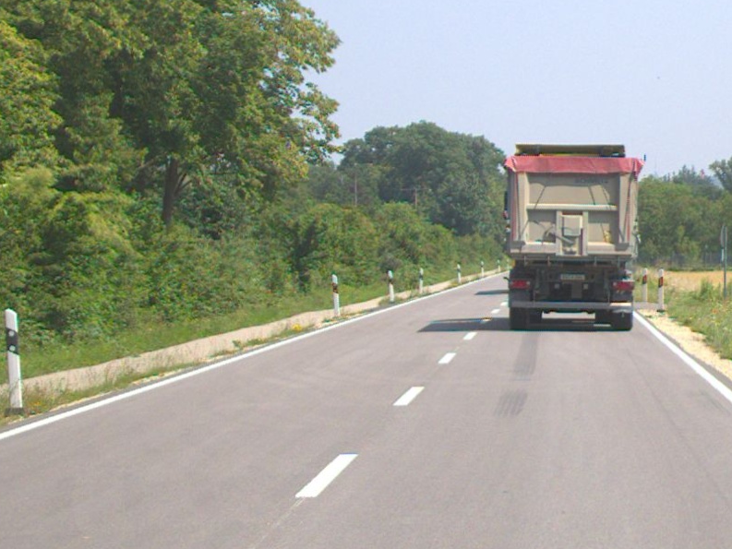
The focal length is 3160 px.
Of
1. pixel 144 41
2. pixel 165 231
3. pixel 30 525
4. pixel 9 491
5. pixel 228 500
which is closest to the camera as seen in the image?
pixel 30 525

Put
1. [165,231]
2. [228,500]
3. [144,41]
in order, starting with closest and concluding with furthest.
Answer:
[228,500] → [165,231] → [144,41]

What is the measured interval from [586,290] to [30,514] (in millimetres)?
47277

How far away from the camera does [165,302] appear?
232 feet

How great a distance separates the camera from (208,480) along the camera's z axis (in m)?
21.6

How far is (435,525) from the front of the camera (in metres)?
17.8

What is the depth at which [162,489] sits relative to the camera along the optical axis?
20717 mm

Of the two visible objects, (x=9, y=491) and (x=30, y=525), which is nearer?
(x=30, y=525)

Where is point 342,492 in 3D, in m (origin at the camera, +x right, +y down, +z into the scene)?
(-0.15, 1.38, 20.12)

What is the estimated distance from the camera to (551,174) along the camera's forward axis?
199 ft

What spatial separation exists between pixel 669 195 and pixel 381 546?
146 feet

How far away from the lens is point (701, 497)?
19.7m

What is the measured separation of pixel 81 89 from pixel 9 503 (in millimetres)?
56806

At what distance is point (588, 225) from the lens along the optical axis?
6037 centimetres

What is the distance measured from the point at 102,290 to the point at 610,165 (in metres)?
9.98

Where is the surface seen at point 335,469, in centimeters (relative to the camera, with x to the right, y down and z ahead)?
(-21, 136, 2224)

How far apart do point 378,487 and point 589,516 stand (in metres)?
2.21

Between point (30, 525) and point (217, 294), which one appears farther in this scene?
point (217, 294)

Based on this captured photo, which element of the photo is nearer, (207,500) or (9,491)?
(207,500)

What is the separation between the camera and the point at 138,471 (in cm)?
2283

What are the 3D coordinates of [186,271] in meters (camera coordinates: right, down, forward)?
(-4.18, -0.06, 74.04)

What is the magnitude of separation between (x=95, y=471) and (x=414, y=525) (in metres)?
5.65

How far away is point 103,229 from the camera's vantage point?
199 feet
